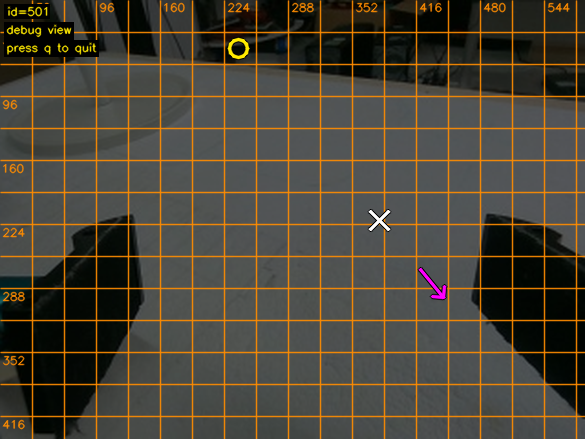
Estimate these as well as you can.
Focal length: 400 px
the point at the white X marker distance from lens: 25.6 cm.
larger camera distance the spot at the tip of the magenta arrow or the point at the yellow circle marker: The point at the yellow circle marker.
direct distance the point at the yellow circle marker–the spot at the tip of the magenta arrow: 304.6 cm.
